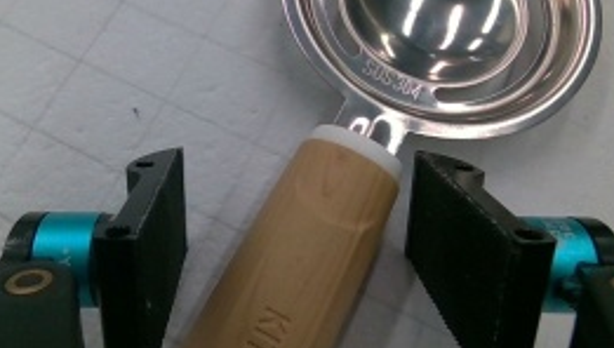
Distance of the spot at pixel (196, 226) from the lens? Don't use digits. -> One hundred eight millimetres
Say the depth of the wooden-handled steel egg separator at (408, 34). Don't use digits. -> One hundred twenty-one millimetres
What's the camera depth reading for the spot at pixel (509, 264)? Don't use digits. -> Seventy millimetres
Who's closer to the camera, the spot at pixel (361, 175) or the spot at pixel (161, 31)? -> The spot at pixel (361, 175)
